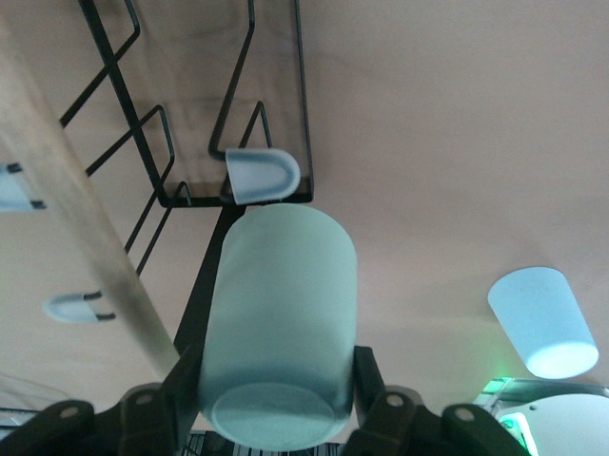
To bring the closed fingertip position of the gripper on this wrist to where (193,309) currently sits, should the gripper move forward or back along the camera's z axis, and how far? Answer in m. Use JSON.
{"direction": "forward", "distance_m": 0.067}

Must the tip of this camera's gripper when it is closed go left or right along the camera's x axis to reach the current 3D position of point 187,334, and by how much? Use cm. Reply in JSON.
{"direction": "left", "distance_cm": 5.9}

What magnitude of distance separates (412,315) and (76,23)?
401 millimetres

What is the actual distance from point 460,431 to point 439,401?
0.524 metres

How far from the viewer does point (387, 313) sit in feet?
1.372

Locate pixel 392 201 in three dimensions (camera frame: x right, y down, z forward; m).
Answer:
(0.074, -0.024, 0.318)

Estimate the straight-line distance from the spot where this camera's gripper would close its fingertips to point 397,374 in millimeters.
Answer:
393

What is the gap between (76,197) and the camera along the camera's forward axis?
0.108m

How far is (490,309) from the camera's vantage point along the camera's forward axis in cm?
40.6

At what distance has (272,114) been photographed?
10.68 inches

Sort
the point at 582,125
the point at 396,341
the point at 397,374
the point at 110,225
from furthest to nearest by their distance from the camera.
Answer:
the point at 397,374 → the point at 396,341 → the point at 582,125 → the point at 110,225

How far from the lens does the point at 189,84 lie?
0.260 m

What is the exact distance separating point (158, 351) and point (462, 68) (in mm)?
249

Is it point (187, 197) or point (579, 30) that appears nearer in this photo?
point (579, 30)

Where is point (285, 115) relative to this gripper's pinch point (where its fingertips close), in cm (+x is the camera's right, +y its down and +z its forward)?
(-0.5, -14.4, 10.8)

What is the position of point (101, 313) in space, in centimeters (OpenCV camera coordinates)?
(-10.2, 4.1, 18.1)

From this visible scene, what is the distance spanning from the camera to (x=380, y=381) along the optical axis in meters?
0.125

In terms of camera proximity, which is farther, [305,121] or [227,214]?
[227,214]

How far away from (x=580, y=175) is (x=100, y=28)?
14.49 inches

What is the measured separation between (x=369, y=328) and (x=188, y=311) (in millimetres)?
263

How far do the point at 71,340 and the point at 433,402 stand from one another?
519mm

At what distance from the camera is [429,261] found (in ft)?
1.190

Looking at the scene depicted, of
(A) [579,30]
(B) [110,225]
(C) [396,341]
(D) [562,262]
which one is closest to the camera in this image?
(B) [110,225]

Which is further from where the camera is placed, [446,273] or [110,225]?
[446,273]

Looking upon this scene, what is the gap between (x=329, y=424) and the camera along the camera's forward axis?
0.130 meters

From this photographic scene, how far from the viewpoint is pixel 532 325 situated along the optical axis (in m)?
0.331

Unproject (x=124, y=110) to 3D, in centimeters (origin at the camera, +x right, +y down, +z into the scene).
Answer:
(-13.4, -8.7, 26.9)
